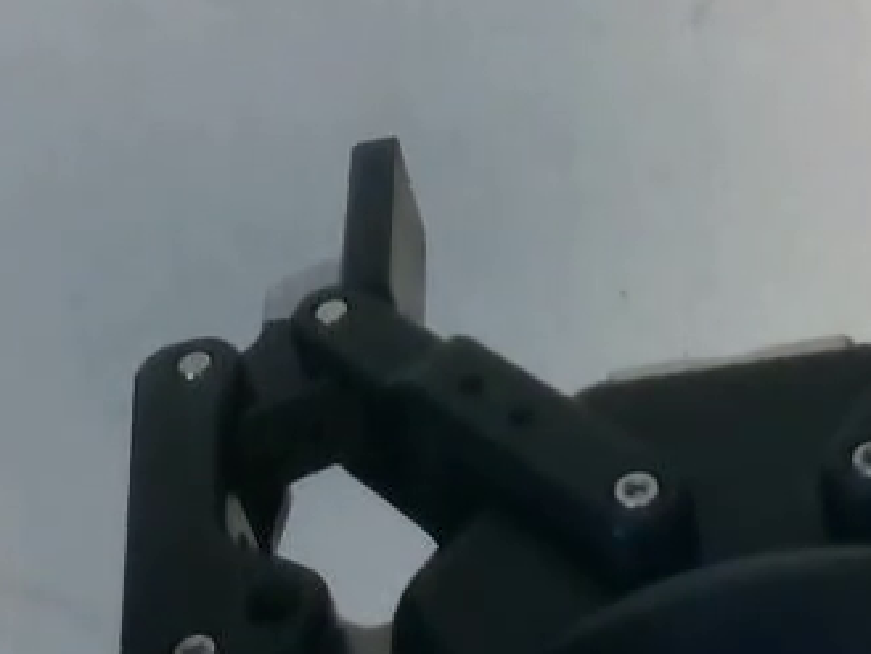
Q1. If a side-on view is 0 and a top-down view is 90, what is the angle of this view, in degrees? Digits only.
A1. 48

